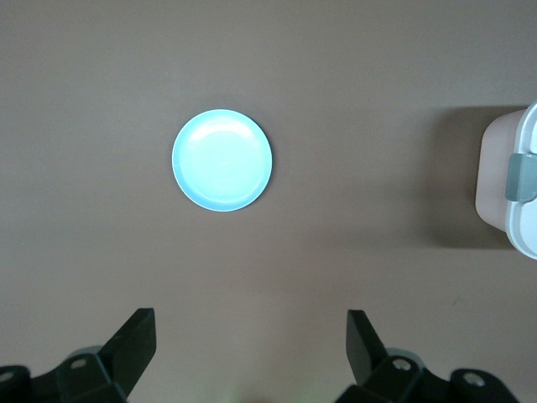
Input: Measure the width of the light blue plate at x=221, y=154 from the image. Answer in centimeters. Number only.
Output: 18.3
Input: I'd like the distance from the camera to the light blue plate at x=221, y=154. Answer in centimeters. Number only.
Output: 60.4
